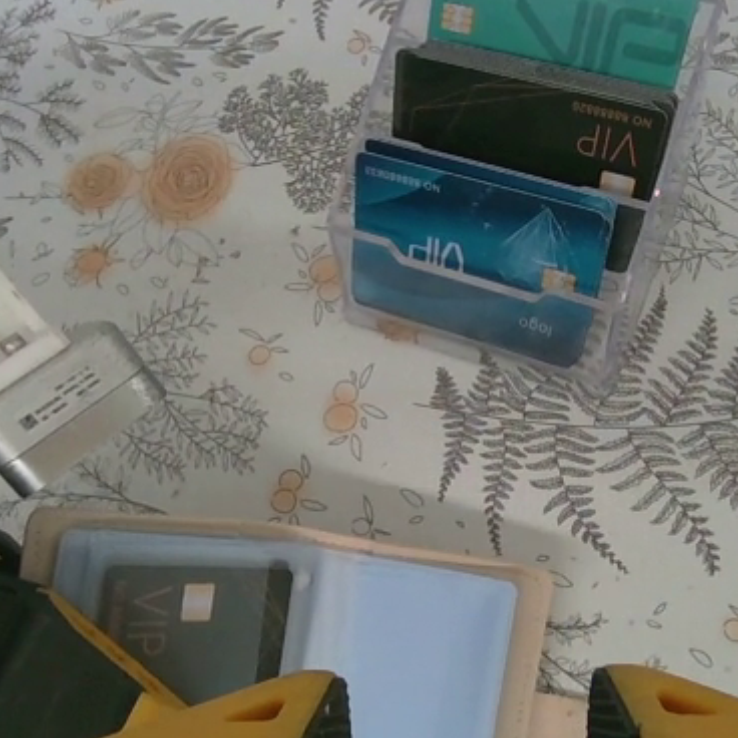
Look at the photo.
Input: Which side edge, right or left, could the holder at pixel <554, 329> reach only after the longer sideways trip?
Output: Left
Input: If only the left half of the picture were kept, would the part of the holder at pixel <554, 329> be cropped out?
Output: Yes
